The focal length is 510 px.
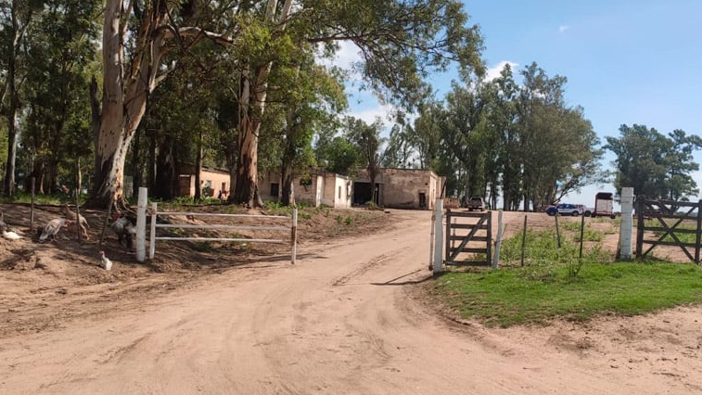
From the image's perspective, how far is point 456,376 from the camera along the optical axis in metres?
5.28

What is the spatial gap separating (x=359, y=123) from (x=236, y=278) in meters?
60.3

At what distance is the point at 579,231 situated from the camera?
2165cm

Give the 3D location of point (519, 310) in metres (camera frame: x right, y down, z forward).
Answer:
(2.61, 1.74, 7.87)

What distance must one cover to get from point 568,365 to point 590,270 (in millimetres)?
5194

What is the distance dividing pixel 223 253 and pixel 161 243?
1.92 m

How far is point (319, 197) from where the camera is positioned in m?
46.5

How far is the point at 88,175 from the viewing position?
5980cm

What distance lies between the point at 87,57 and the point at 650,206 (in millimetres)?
27236

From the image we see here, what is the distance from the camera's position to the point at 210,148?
109 feet

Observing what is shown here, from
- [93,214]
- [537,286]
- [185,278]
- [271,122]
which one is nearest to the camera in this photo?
[537,286]

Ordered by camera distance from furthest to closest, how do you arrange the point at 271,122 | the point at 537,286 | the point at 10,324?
the point at 271,122
the point at 537,286
the point at 10,324

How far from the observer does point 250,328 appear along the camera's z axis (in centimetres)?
702

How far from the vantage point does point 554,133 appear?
6345 centimetres

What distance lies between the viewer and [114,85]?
51.5 feet

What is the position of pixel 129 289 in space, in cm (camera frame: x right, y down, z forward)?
(-422, 176, 967)

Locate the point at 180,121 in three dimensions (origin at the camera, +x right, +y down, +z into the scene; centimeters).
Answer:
(-786, -348, 2340)

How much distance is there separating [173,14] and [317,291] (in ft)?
45.8

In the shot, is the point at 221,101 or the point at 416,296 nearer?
the point at 416,296

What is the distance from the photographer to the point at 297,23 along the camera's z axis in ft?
56.2

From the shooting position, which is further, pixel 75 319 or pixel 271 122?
pixel 271 122

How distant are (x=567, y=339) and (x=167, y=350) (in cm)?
497

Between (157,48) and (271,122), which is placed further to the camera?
(271,122)
